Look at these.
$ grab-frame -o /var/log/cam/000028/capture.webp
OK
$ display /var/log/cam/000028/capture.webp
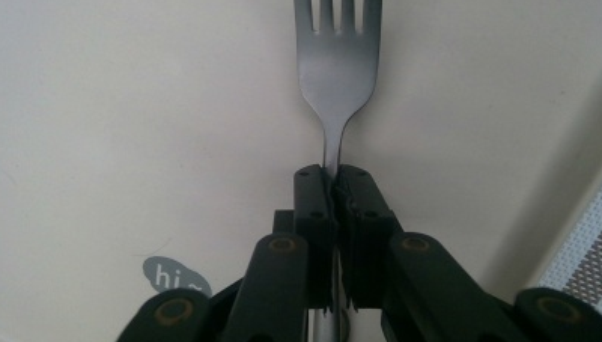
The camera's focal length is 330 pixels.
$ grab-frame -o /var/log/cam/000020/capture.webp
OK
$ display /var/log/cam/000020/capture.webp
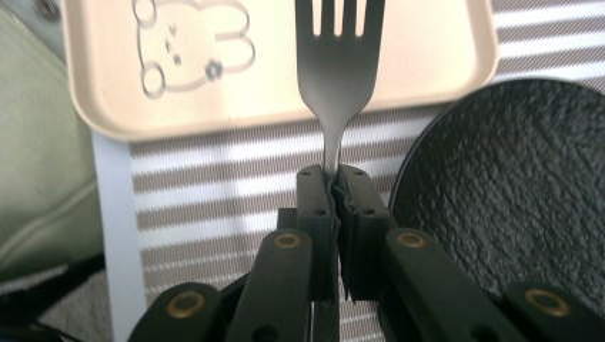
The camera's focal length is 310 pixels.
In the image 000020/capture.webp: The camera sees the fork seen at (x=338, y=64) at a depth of 4 inches.
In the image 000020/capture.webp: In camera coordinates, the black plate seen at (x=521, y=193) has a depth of 8 inches.
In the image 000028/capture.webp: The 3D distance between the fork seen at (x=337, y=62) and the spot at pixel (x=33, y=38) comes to 5 inches.
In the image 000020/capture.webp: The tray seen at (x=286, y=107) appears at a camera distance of 8 inches.
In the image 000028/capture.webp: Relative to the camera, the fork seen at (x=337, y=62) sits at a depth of 3 inches.
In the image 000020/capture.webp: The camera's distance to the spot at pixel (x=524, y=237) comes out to 8 inches.
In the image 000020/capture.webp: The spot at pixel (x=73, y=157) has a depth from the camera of 9 inches.
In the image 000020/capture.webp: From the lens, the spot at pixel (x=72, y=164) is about 9 inches away.
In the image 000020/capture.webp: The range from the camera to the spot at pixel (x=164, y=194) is 7 inches.
